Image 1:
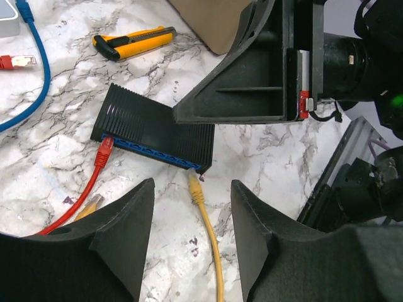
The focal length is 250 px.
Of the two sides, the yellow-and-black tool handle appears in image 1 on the left.
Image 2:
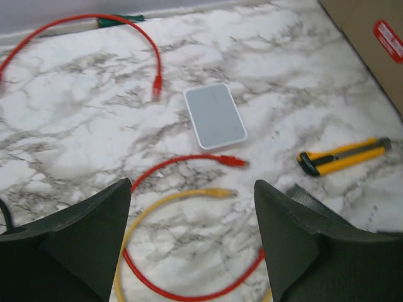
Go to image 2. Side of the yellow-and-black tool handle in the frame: right.
